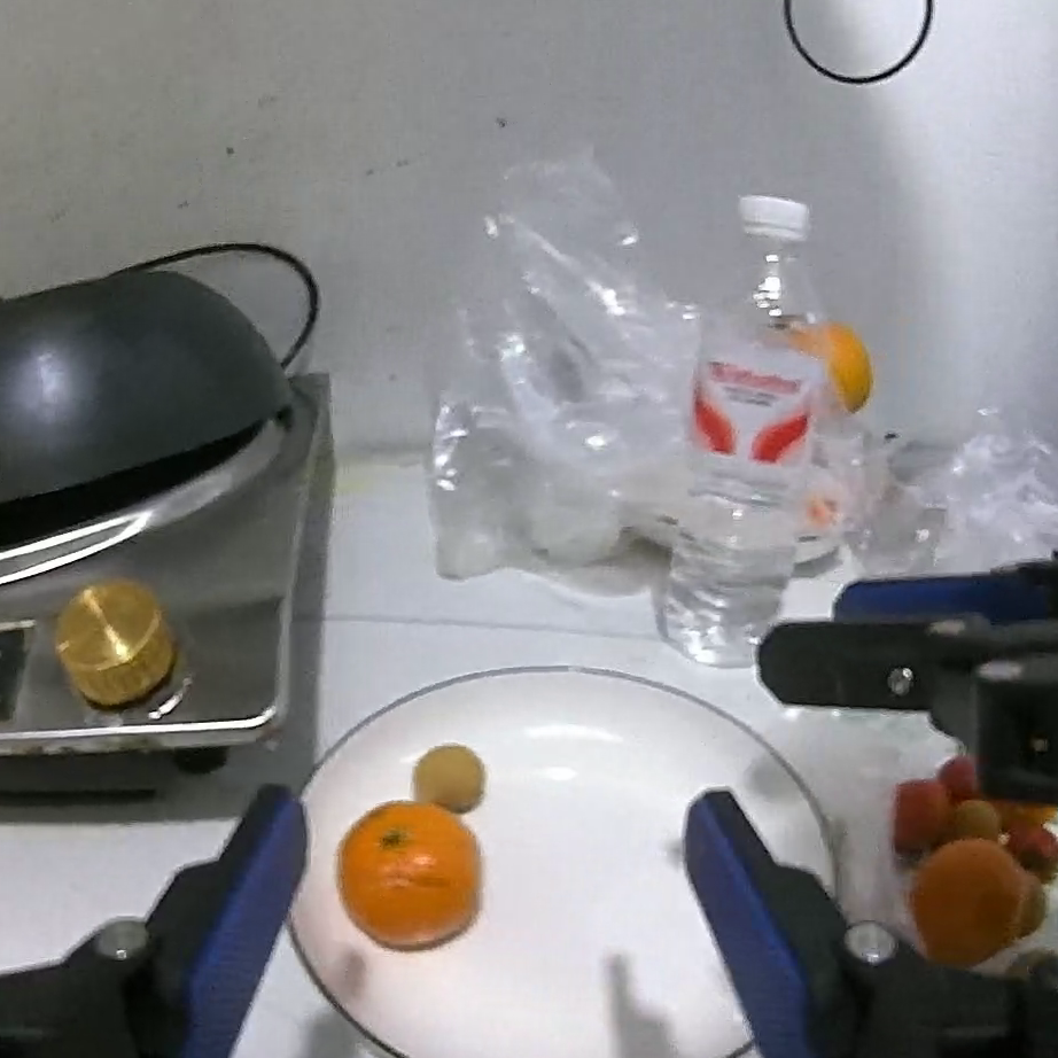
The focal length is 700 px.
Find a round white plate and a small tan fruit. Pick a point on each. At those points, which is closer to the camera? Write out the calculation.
Round white plate: at (588, 1043), depth: about 17.2 cm
Small tan fruit: at (450, 776), depth: about 24.0 cm
Comparison: 17.2 < 24.0
Closer to the camera: round white plate
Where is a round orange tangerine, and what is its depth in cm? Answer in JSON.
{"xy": [410, 873], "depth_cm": 18.6}
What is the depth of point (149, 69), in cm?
39.7
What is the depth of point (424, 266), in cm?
53.5
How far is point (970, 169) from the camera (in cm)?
49.9
